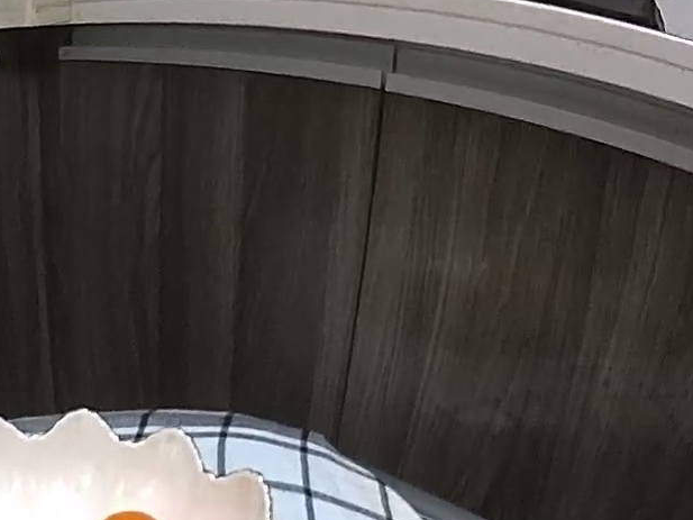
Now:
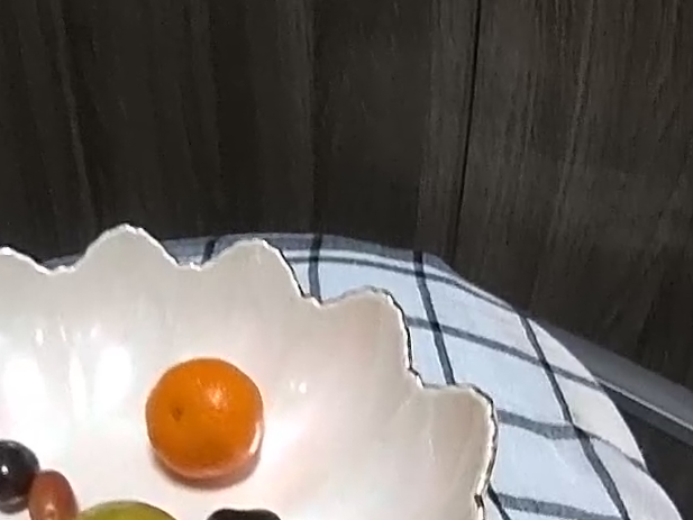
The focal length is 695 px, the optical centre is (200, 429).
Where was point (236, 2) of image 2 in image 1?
[182, 212]
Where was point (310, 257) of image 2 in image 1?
[221, 433]
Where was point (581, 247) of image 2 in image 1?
[437, 426]
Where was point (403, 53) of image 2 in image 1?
[307, 269]
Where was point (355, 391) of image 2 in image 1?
out of view
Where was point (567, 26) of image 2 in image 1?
[432, 255]
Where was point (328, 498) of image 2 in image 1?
out of view
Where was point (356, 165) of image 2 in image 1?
[266, 354]
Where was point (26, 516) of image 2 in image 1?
out of view
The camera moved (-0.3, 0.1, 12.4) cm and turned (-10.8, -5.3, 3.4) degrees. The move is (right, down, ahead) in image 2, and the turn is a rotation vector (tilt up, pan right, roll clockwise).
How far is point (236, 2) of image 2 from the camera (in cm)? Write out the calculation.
In image 1: (182, 212)
Lens distortion: too large to triangulate
Estimated depth ≈ 42.0 cm
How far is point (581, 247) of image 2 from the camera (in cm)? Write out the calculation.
In image 1: (437, 426)
Lens distortion: too large to triangulate
Estimated depth ≈ 36.4 cm
